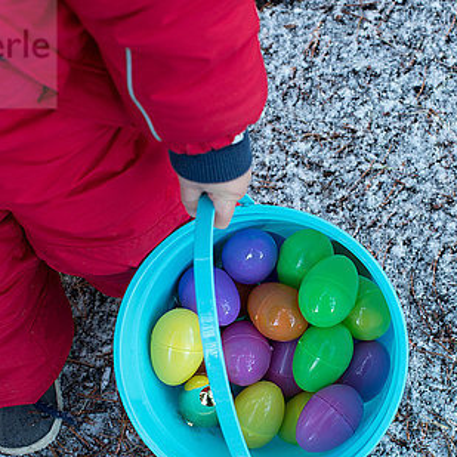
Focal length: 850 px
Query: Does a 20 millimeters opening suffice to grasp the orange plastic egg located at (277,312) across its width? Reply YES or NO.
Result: NO
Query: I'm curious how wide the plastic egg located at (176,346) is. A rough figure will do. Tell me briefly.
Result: Roughly 41 millimeters.
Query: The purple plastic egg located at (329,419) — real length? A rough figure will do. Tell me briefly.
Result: I'd put the purple plastic egg located at (329,419) at 58 millimeters.
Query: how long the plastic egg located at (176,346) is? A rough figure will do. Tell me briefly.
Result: Roughly 60 millimeters at its longest.
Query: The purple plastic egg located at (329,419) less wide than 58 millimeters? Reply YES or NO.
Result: YES
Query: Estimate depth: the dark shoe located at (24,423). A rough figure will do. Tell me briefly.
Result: 723 millimeters or so.
